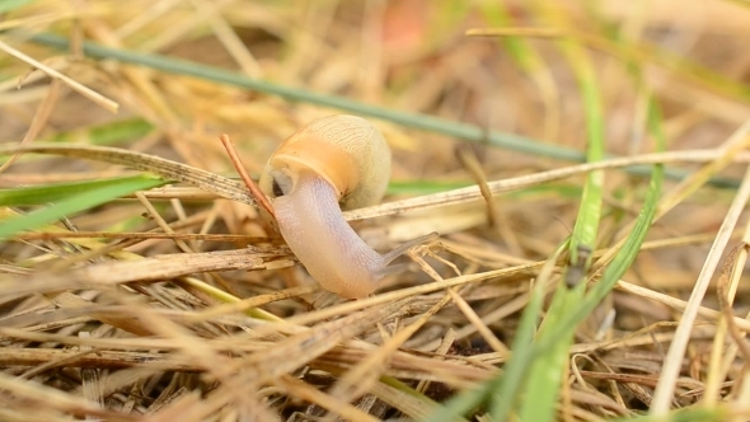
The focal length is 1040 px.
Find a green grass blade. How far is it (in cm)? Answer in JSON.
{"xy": [320, 99], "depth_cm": 12.3}
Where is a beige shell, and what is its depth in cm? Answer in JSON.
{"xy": [334, 159], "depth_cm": 9.9}
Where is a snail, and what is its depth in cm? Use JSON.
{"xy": [323, 196], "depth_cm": 9.9}
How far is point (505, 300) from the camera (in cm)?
10.7
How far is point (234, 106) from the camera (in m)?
0.135
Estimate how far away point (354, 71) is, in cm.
15.5
